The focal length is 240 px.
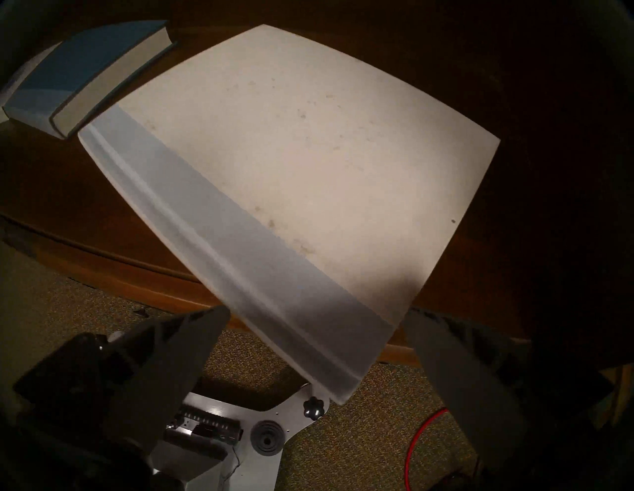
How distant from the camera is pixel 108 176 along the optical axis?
0.118 meters

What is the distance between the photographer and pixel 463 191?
125mm

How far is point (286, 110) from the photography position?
141mm

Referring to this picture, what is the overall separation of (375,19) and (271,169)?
0.759 ft

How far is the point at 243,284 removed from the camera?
0.100 metres

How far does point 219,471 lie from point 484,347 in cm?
80.2

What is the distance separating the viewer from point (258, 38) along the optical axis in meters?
0.180

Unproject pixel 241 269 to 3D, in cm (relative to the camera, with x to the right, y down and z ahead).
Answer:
(-3.0, 1.1, 10.2)

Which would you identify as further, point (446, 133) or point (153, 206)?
point (446, 133)

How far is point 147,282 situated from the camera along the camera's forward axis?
129mm

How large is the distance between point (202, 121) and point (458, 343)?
165 millimetres

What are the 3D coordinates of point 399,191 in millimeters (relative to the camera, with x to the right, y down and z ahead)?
(44, -27, 121)

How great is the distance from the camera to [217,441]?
22.84 inches

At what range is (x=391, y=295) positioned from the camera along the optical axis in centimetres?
10.1

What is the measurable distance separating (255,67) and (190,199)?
0.117m

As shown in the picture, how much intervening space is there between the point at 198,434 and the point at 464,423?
30.13 inches

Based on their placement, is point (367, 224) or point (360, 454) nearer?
point (367, 224)

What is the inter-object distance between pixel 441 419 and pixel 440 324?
0.958 meters

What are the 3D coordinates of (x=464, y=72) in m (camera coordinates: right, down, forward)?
(0.162, -0.184, 0.220)

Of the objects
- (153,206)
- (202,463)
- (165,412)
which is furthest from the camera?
(202,463)

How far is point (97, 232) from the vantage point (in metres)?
0.132

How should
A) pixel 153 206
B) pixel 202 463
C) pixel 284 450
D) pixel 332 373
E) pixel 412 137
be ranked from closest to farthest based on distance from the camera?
pixel 332 373 → pixel 153 206 → pixel 412 137 → pixel 202 463 → pixel 284 450

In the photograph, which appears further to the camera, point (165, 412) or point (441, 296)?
point (441, 296)
